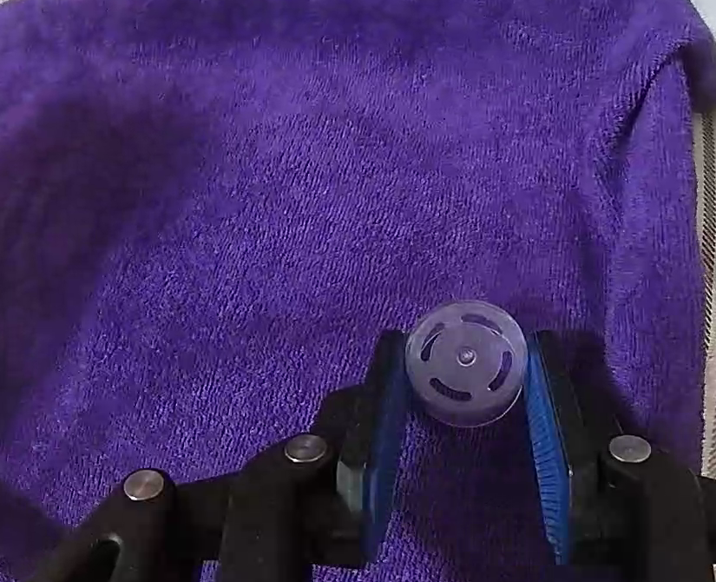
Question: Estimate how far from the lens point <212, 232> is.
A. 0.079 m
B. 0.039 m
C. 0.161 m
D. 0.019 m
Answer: C

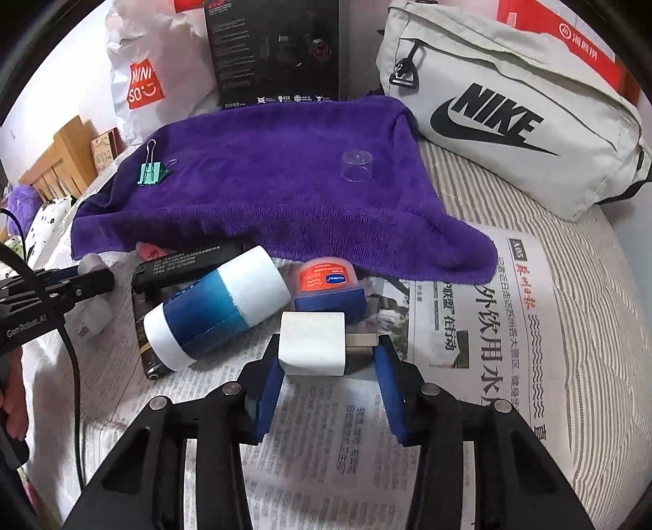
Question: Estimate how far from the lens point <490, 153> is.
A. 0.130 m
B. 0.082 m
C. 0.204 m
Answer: C

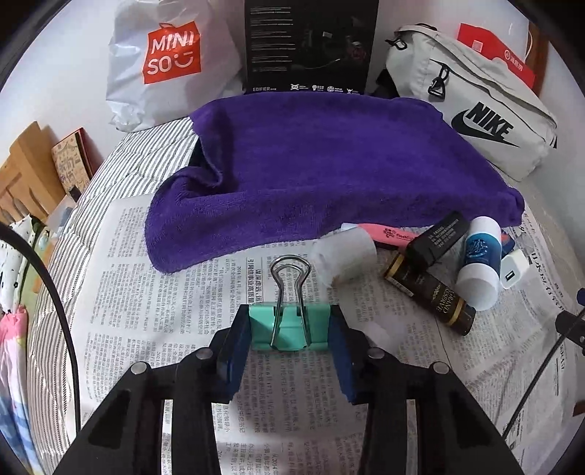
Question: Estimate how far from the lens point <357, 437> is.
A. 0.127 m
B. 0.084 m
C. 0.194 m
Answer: B

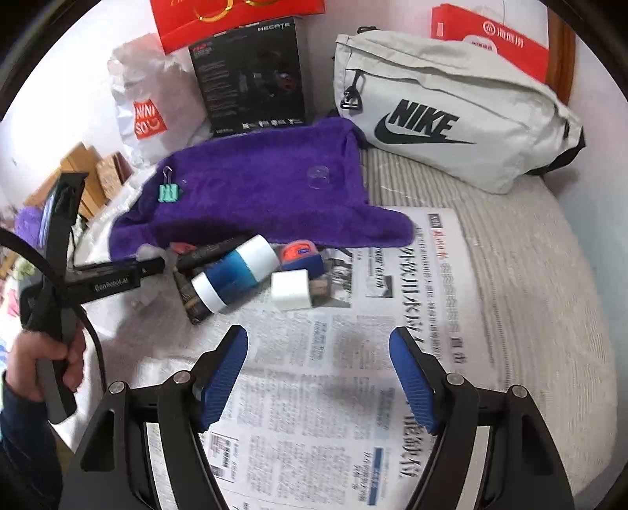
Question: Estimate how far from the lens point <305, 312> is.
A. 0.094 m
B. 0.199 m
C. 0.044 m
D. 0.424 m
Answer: B

